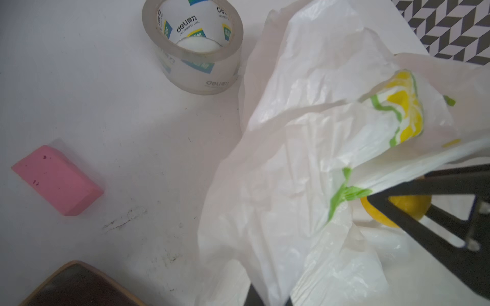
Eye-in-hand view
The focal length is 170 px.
After an up-down flip of the picture, where would the pink eraser block at [62, 186] sit relative to the tape roll: right or left?
left
Rotate the picture so its left edge becomes the top. Is the pink eraser block at [62, 186] now above or below the tape roll?
above
If objects in the photo were listed from top to bottom, which of the tape roll or the pink eraser block at [62, 186] would come earlier?
the tape roll
If the gripper ignored the item closer to the image's bottom edge, which of the pink eraser block at [62, 186] or the tape roll would it pick?
the tape roll
Moving the pink eraser block at [62, 186] and the tape roll only sideways so that one eclipses the other as seen from the camera, which gets eclipsed, the pink eraser block at [62, 186] or the tape roll?
the tape roll
